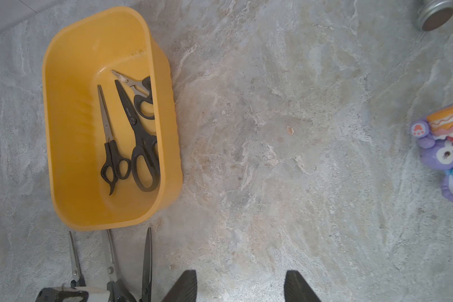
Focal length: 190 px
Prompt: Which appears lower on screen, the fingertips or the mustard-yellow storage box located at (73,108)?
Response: the fingertips

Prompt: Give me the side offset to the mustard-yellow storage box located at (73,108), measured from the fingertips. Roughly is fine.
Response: left 251 mm

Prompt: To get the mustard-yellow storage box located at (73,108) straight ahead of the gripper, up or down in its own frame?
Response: up

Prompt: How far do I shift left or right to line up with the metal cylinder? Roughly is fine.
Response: right 196 mm

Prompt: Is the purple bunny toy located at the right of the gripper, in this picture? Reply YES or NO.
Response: YES

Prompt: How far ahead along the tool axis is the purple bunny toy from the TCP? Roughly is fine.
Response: about 111 mm

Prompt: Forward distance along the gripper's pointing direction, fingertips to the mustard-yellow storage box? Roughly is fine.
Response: about 228 mm

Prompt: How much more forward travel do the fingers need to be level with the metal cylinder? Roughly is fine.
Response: about 181 mm

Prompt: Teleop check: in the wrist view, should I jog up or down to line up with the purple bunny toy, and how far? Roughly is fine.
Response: up 18 mm

